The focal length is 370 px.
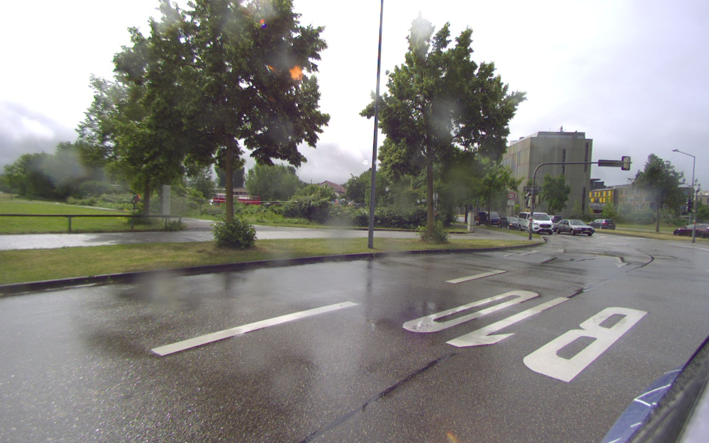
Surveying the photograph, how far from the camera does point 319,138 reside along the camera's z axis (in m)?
14.4

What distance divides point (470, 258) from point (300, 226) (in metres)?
12.8

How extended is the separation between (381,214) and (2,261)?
956 inches

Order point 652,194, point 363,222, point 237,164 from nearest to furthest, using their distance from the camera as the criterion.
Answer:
1. point 237,164
2. point 363,222
3. point 652,194

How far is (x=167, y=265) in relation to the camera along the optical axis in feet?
27.4

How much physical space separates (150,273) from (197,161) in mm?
6185

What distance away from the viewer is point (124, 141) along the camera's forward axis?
9.42 m

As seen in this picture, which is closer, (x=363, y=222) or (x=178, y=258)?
(x=178, y=258)

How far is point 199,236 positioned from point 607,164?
27.4 metres

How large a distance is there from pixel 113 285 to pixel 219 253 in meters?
4.02

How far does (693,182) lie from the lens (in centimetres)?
4826

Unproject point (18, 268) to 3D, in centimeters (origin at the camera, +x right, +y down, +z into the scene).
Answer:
(-688, 93, 749)

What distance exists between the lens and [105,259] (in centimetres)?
899

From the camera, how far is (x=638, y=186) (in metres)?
53.7

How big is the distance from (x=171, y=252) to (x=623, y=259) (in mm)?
15915

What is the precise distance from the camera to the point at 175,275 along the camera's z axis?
25.9ft

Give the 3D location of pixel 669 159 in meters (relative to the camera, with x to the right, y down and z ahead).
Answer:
(42.14, -8.02, 50.00)

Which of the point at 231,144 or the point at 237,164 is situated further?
the point at 237,164

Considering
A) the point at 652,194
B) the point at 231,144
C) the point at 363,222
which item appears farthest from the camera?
the point at 652,194

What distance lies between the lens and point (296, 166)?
44.2 feet

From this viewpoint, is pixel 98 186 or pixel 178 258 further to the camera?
pixel 98 186

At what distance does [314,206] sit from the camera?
98.4 ft

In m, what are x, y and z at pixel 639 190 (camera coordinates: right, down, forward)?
(40.44, -4.23, 53.12)
